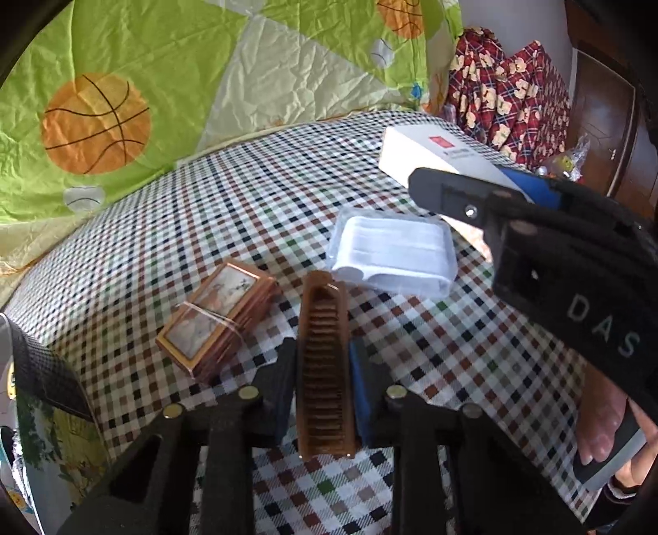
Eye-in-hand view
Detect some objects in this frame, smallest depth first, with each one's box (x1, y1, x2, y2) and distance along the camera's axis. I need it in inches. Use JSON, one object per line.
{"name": "white cardboard box", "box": [379, 124, 521, 191], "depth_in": 4.0}
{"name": "brown rectangular box", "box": [156, 260, 278, 382], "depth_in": 4.8}
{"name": "clear plastic container", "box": [326, 208, 457, 300], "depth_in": 5.6}

